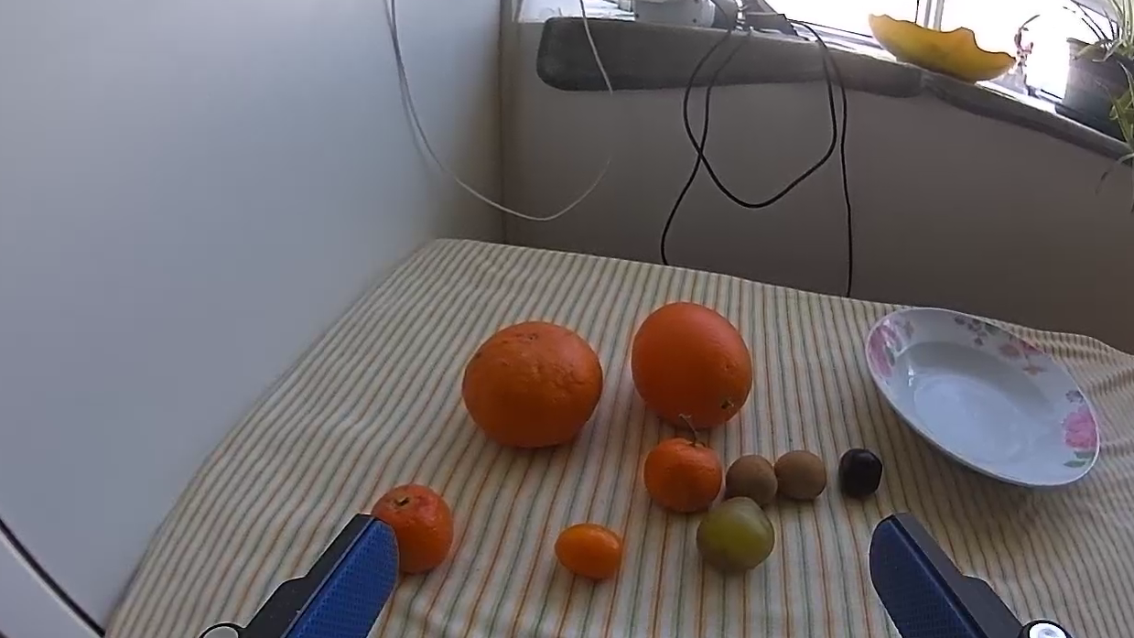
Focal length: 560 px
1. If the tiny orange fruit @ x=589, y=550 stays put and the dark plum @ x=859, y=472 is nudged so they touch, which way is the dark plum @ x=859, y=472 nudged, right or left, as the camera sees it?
left
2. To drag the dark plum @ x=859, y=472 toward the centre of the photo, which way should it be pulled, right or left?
left
